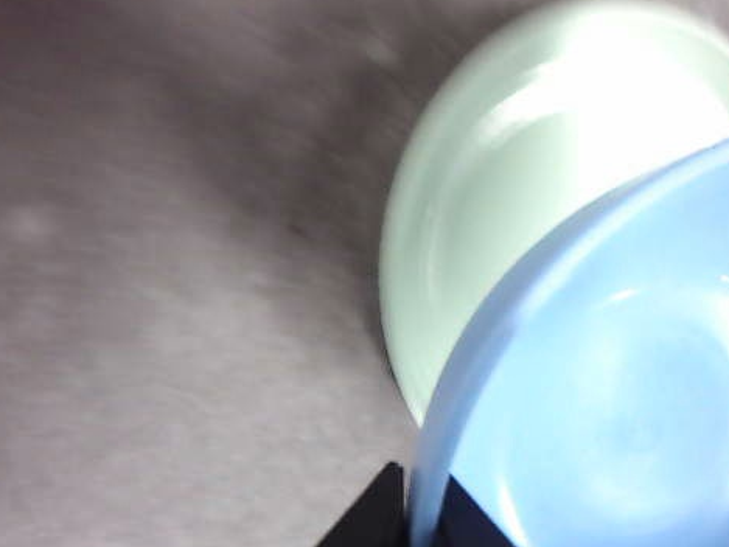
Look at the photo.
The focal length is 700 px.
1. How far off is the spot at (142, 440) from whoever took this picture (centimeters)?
23.1 cm
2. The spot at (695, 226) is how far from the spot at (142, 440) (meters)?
0.177 m
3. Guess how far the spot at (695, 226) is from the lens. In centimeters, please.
14.4 cm
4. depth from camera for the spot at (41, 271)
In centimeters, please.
22.2 cm
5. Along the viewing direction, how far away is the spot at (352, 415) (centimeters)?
25.2 cm
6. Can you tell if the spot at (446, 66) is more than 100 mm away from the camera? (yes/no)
Yes
